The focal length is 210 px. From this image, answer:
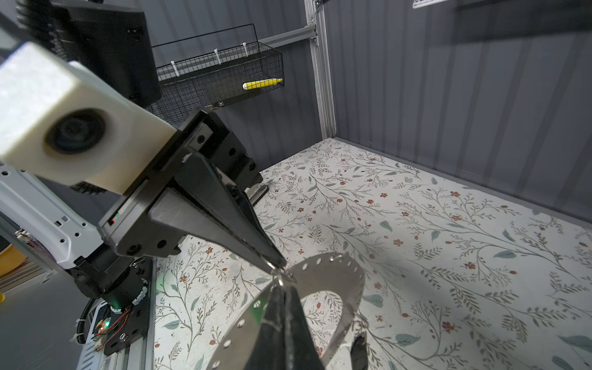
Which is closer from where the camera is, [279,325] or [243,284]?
[279,325]

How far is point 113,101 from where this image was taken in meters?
0.077

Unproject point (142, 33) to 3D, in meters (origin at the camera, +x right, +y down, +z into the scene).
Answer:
(-0.102, -0.099, 0.150)

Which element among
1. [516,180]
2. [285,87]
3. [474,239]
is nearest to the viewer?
[474,239]

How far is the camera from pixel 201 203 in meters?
0.121

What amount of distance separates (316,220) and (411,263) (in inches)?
8.33

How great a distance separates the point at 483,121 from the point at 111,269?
79.4 cm

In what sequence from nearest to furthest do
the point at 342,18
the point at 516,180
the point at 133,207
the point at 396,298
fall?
the point at 133,207, the point at 396,298, the point at 516,180, the point at 342,18

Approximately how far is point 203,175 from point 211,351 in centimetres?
34.1

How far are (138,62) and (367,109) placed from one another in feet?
2.278

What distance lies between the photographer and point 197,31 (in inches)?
23.47

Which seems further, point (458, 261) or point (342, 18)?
point (342, 18)

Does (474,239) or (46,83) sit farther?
(474,239)

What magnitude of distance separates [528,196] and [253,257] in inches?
24.00

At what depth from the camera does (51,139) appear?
0.225 ft

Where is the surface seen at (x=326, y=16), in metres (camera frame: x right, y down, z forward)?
(0.140, -0.519, 0.704)

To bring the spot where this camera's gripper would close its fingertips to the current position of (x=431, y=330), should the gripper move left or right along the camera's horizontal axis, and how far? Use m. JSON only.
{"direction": "right", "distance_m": 0.205}

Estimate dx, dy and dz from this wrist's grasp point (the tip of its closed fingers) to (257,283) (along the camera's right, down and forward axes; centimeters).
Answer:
(-5.3, 14.1, 31.6)

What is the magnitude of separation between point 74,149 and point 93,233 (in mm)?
404

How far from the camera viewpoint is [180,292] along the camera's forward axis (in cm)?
43.8

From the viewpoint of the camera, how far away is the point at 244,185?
182 millimetres

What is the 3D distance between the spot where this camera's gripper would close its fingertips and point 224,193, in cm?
6.2

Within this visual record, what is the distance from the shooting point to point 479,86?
1.401ft

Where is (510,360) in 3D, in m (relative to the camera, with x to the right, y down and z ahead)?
(0.269, 0.201, 0.248)

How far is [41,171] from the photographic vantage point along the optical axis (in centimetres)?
7.0

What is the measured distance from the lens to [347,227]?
469mm

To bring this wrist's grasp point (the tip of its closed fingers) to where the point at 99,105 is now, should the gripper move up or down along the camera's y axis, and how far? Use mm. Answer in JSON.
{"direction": "up", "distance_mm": 75}
